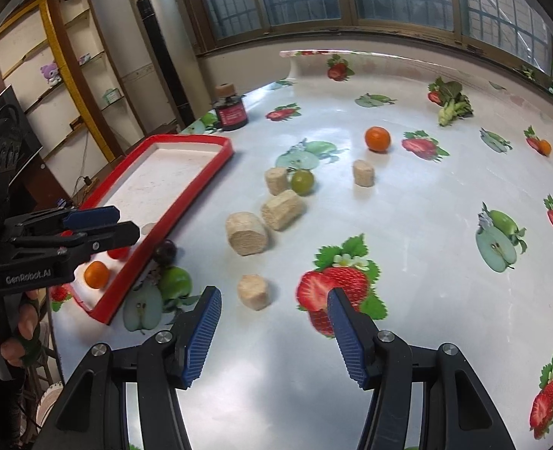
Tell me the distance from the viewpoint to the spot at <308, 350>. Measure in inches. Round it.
6 inches
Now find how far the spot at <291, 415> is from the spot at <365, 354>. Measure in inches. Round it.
4 inches
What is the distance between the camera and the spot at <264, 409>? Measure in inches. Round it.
5 inches
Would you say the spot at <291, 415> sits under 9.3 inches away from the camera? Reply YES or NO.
YES
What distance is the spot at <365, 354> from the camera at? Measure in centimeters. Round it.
7 centimeters
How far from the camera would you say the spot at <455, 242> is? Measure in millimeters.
177 millimeters
